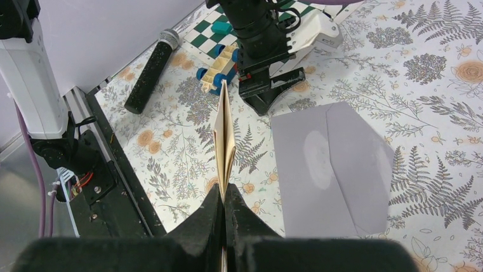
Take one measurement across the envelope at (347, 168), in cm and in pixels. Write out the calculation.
Actual size: about 16.1 cm
Opposite edges: (279, 178), (392, 163)
Size in the image = sqrt((392 - 279)^2 + (178 - 163)^2) = 114 px
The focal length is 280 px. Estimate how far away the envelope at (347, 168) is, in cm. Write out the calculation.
Depth = focal length * actual size / size in the image = 280 * 16.1 / 114 = 39.5 cm
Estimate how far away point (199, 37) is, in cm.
67.7
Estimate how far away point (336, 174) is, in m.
0.407
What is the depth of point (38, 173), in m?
0.633
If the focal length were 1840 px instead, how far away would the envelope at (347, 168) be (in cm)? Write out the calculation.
Depth = focal length * actual size / size in the image = 1840 * 16.1 / 114 = 259.9 cm
